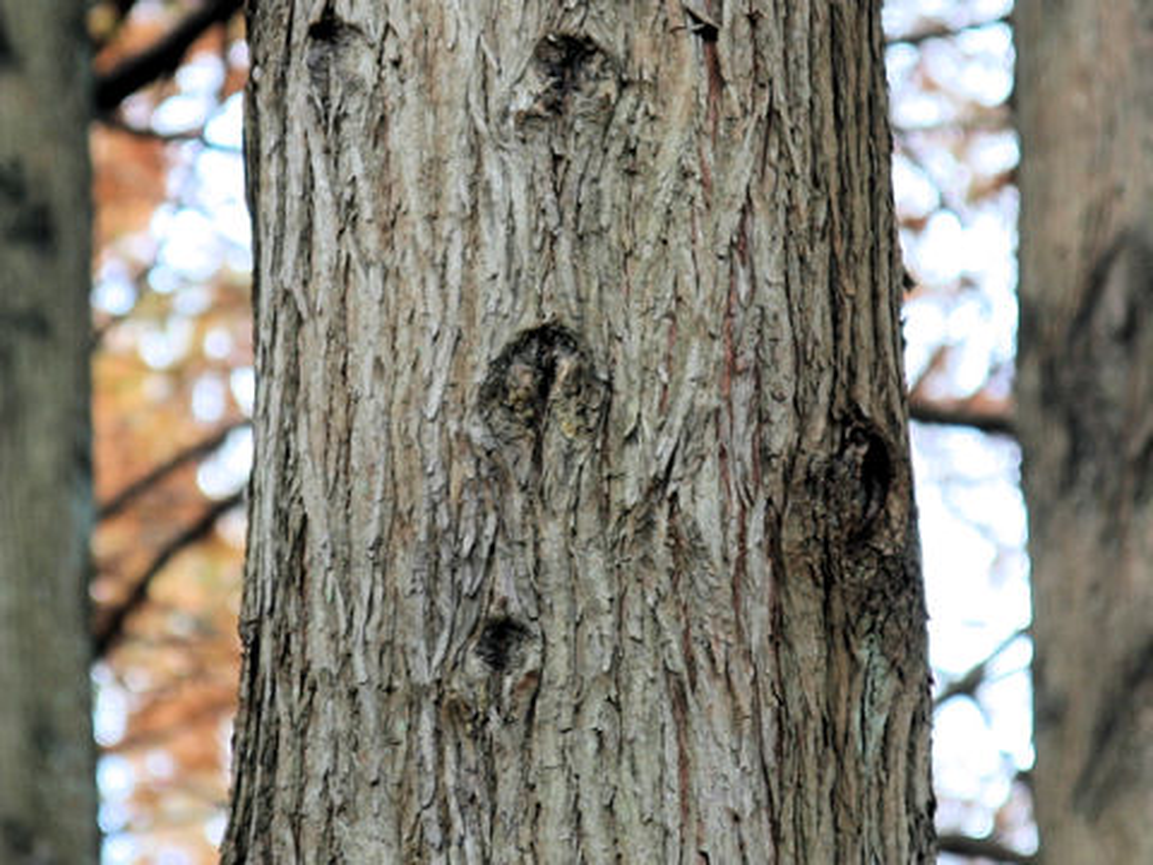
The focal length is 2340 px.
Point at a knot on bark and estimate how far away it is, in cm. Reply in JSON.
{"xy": [858, 479], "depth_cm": 103.8}
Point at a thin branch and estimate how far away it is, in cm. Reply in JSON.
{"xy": [154, 570], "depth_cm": 238.0}
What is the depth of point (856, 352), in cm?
105.5
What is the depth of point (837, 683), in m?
1.030
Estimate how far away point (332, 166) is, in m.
1.063
